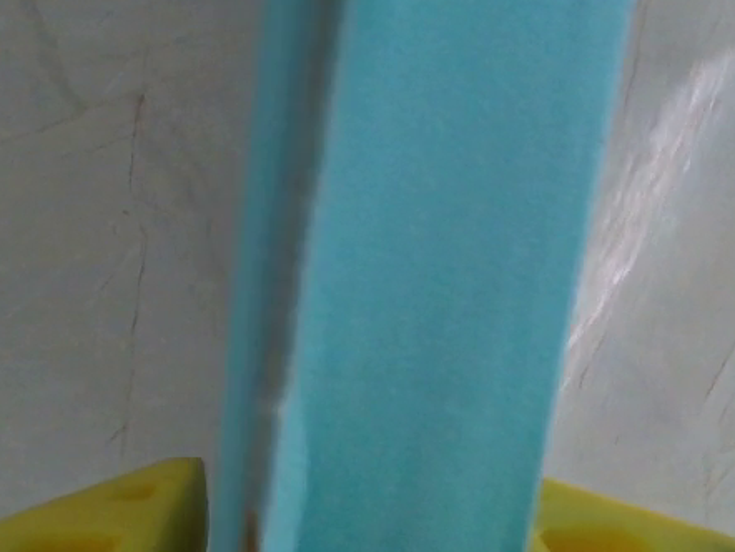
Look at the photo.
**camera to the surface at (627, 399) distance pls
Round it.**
Depth: 0.20 meters.

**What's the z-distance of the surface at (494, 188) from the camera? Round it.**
It's roughly 0.06 meters from the lens.

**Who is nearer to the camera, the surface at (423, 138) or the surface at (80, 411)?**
The surface at (423, 138) is closest.

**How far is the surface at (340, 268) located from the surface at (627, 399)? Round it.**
My estimate is 0.17 meters.

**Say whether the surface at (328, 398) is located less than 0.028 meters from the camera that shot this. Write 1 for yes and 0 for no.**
0

